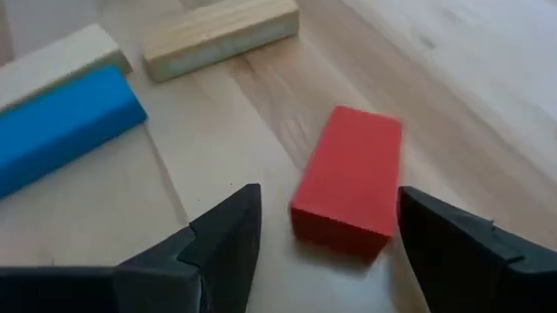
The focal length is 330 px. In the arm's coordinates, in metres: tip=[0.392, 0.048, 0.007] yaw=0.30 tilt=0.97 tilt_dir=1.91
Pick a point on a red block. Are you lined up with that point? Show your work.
Red block: pixel (344, 201)
Where the gripper would land, going straight down: (333, 198)
Gap right in the picture ≈ 0.002 m
Gap up in the picture ≈ -0.006 m
Picture right, in the arm's axes = (cos(yaw), sin(yaw)) = (cos(0.30), sin(0.30)) = (0.955, 0.296)
Picture up, in the arm's axes = (-sin(yaw), cos(yaw)) = (-0.296, 0.955)
Move = gap right × picture right + gap up × picture up = 0.002 × (0.955, 0.296) + (-0.006) × (-0.296, 0.955) = (0.004, -0.005) m
Target = tip + move = (0.392, 0.048) + (0.004, -0.005) = (0.396, 0.043) m
Length of the move = √(0.004² + (-0.005)²) = 0.006 m
Lined up (within 0.02 m)? 0.006 < 0.02, so yes
